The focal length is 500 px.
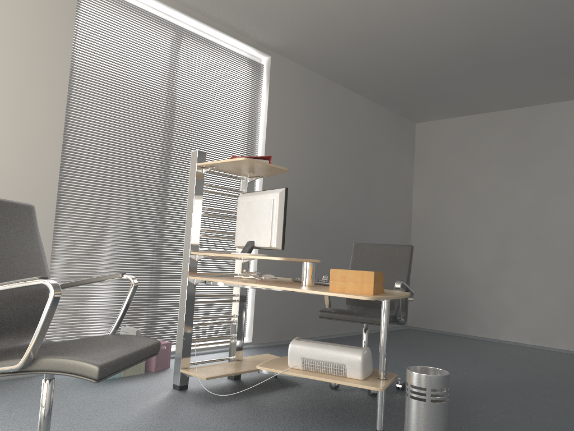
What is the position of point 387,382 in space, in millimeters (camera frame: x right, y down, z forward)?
(518, 864, 2576)

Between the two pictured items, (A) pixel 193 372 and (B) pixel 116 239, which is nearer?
(A) pixel 193 372

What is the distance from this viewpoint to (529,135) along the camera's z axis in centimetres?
628

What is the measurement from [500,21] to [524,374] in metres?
3.06

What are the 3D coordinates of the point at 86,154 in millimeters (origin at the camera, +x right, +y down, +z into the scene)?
(-1496, -453, 3700)

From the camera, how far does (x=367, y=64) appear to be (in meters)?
5.31

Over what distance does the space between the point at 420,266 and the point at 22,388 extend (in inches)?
212

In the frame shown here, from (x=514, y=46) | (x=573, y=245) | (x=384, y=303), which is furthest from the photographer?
(x=573, y=245)

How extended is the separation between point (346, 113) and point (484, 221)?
7.70ft

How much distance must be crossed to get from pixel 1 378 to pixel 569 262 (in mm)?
5807

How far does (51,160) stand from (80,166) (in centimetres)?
25

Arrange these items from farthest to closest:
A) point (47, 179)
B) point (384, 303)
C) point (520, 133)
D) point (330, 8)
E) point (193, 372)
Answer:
point (520, 133) > point (330, 8) > point (47, 179) > point (193, 372) > point (384, 303)

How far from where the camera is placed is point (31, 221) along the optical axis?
2036 mm

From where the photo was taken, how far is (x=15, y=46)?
3.28 m

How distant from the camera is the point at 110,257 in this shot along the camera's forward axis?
3834mm

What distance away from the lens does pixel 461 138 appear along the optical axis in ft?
22.6

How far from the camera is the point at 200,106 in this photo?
449 cm

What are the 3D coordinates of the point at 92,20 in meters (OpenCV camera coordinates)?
(-1.47, -1.47, 3.74)

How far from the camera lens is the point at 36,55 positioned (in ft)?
11.1

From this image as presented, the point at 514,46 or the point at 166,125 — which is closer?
the point at 166,125

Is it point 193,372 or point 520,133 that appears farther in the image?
point 520,133

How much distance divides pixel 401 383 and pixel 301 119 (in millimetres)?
3001

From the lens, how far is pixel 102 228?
149 inches
